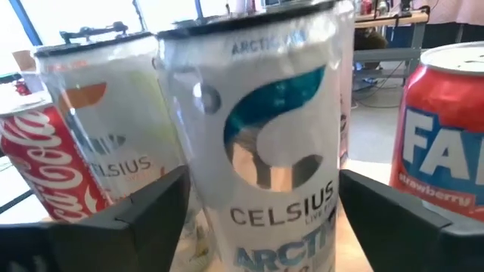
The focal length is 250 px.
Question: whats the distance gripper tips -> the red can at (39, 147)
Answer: 0.146 meters

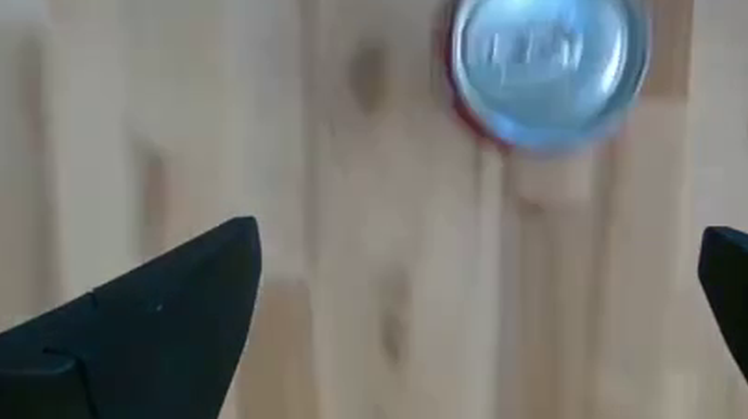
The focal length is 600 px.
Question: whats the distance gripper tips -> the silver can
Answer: 0.192 meters

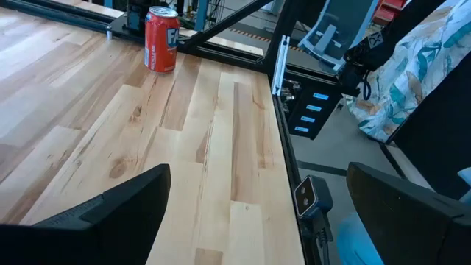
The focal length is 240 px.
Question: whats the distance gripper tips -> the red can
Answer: 0.449 meters

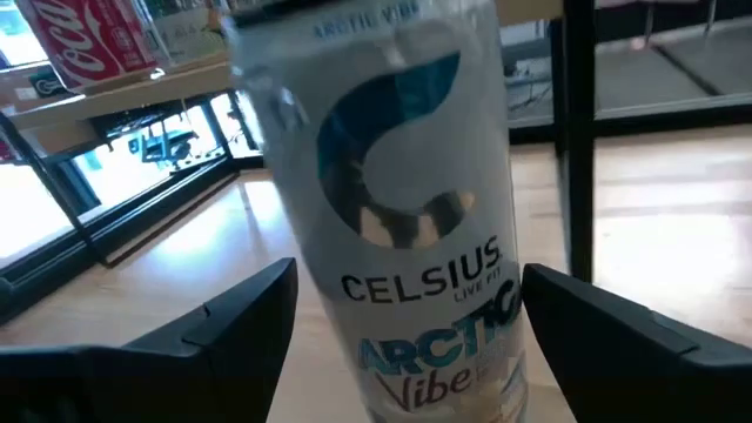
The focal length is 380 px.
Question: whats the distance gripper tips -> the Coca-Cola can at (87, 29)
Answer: 0.295 meters

